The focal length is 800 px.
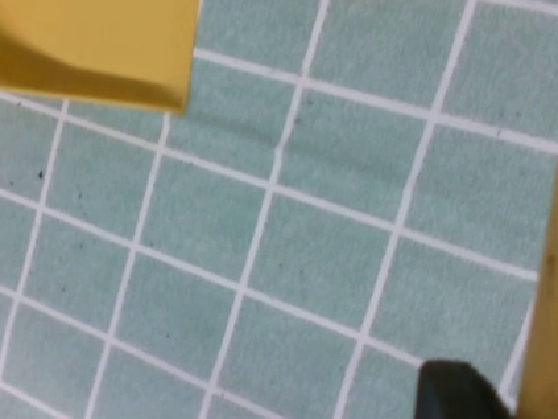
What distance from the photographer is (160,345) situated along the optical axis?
0.308m

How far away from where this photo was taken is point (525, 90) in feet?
0.851

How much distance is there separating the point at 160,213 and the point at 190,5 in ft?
0.260

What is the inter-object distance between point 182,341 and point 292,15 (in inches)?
5.04

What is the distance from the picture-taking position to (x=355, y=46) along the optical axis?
279mm

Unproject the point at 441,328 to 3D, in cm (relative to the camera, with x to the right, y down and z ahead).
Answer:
(5.3, 3.9, 26.9)

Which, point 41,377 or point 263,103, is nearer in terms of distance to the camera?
point 263,103

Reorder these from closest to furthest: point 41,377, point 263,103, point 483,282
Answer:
point 483,282 < point 263,103 < point 41,377

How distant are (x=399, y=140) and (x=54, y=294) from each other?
6.06 inches

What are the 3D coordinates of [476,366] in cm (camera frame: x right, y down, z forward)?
(6.4, 5.1, 26.5)

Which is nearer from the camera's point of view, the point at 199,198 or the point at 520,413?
the point at 520,413

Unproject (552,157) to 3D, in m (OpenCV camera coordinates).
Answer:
(0.084, -0.016, 0.256)

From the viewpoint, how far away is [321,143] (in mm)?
283

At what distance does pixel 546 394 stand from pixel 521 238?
0.562 ft

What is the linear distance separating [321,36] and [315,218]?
64 millimetres

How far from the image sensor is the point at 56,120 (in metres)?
0.323

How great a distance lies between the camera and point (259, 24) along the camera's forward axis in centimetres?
29.1

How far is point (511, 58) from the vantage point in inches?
10.27

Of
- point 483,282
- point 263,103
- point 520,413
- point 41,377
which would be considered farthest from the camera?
point 41,377

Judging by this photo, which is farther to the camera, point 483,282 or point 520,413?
point 483,282

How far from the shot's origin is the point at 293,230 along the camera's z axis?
0.288m

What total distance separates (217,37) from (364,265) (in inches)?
3.94

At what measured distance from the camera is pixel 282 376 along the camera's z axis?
290 millimetres
